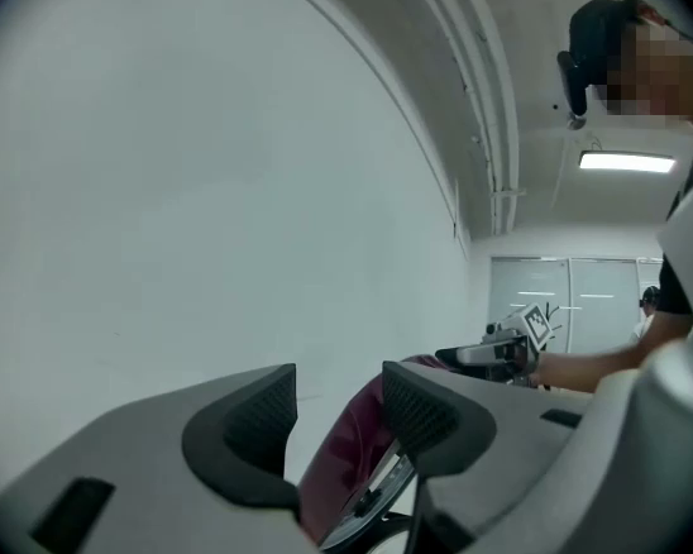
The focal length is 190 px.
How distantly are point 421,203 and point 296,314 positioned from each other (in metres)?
0.811

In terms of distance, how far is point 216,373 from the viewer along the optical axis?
0.783ft

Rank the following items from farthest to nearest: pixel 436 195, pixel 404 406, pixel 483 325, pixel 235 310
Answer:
pixel 483 325, pixel 436 195, pixel 235 310, pixel 404 406

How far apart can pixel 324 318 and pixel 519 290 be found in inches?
116.59

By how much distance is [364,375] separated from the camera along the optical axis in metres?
0.531

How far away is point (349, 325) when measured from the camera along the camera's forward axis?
472mm

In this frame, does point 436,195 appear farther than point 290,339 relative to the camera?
Yes

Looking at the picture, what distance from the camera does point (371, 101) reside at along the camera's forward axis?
525 millimetres

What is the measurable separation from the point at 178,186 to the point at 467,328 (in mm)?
2891

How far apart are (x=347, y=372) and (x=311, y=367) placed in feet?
0.419

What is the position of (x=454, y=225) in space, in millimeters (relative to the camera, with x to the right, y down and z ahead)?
(942, -441, 1507)

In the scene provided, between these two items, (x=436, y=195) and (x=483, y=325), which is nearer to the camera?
(x=436, y=195)

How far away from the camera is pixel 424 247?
2.909 feet

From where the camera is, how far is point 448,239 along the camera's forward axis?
1.316m

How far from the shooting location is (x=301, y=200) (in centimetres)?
35.1

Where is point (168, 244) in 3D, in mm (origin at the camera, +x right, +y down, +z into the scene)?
(-230, -40, 191)

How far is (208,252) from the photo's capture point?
23.2 centimetres

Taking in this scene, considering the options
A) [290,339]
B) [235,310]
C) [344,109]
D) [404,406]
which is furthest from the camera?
[344,109]

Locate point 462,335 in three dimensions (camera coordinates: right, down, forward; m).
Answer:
(1.431, 0.734, 2.123)

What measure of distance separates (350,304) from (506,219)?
8.935 feet

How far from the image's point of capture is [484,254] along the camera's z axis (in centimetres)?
241.0

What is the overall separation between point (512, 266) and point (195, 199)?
3.260m
